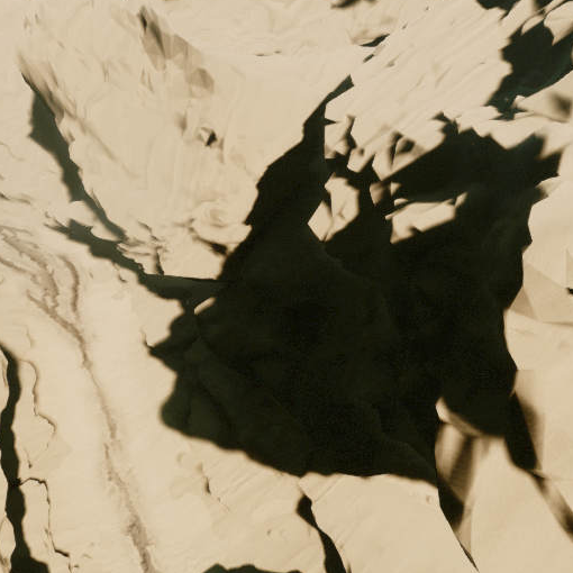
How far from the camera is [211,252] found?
74.8 feet

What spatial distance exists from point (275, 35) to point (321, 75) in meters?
7.69

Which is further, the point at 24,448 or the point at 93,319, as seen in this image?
the point at 93,319

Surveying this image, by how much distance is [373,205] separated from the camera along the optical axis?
40.8ft

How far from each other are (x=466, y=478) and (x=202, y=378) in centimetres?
2034

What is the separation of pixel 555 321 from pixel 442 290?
236 cm

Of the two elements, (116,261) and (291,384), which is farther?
(116,261)

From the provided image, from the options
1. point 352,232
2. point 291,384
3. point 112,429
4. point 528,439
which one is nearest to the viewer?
point 528,439

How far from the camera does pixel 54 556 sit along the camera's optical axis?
16.7 metres

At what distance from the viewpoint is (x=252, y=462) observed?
2145 centimetres

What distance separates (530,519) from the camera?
212 inches

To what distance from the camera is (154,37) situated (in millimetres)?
19184

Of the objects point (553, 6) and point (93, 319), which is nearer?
point (553, 6)

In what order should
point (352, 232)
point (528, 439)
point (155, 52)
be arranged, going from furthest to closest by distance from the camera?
point (155, 52) > point (352, 232) > point (528, 439)

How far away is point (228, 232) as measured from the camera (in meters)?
21.1

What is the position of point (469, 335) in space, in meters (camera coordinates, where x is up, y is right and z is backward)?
(-0.98, 3.63, -7.17)

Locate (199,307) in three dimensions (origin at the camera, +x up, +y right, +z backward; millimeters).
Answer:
(-1320, -5451, -22336)

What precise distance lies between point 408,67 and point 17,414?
2567 cm

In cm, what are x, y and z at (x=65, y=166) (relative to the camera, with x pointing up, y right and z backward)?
(958, -1775, -2897)

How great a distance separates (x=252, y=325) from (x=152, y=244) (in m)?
9.97

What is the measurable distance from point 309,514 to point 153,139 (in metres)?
24.0

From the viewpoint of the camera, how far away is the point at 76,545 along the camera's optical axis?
58.4 ft

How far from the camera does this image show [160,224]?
75.8ft
